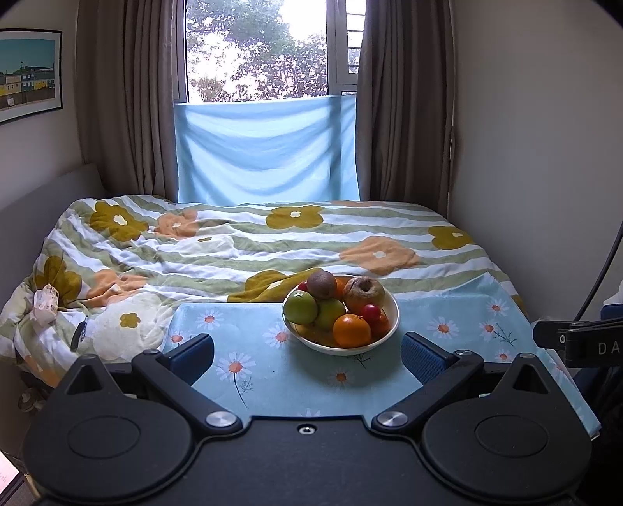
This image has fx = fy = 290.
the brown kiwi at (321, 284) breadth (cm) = 5
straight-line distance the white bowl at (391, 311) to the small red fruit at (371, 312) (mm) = 70
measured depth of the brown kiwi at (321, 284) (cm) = 47
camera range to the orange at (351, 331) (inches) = 16
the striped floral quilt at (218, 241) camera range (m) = 1.15
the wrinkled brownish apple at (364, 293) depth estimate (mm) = 467
